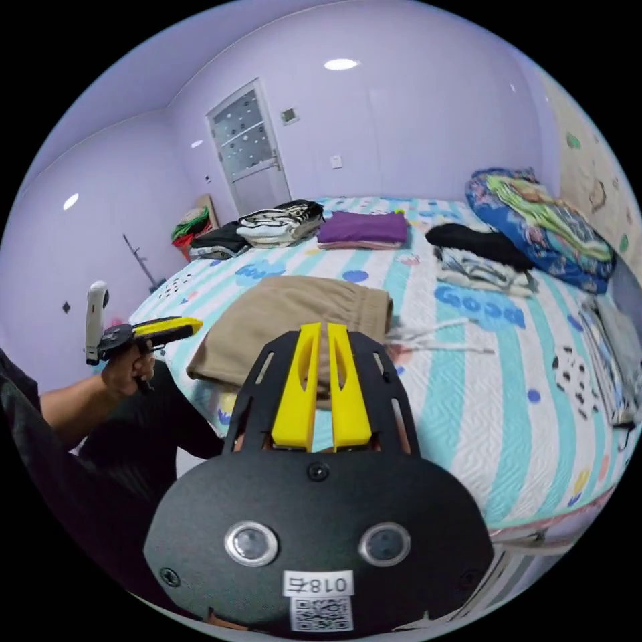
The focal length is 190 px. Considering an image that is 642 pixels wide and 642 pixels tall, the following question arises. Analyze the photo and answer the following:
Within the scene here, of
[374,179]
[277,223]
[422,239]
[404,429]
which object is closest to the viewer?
[404,429]

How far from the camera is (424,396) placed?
9.45 inches

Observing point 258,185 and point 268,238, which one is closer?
point 268,238

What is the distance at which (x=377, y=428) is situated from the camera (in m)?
0.06

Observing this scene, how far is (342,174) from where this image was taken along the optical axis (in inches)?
48.62

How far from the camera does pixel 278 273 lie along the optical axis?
0.60 metres

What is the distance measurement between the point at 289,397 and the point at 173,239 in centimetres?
294.1

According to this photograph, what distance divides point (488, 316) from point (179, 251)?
10.257ft

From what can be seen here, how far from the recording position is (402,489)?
0.127 ft

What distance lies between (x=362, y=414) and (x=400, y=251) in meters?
0.62

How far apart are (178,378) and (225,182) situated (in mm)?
2409

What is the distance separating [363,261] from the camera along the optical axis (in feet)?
1.81

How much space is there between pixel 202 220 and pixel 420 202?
2.48 metres

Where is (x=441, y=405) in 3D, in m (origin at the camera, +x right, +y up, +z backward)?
(0.168, -0.111, -0.223)

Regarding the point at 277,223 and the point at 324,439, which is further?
the point at 277,223

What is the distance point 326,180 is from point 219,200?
1.56m

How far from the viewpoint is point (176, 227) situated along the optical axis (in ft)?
5.76

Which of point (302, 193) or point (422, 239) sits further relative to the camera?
point (302, 193)

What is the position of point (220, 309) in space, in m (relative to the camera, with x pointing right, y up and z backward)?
(-0.303, 0.051, -0.505)

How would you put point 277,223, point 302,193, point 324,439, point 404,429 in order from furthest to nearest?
point 302,193 > point 277,223 > point 324,439 > point 404,429

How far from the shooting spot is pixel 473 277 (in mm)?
386

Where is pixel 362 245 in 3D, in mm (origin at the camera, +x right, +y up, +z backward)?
(135, 280, -605)

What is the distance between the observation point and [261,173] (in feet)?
4.87
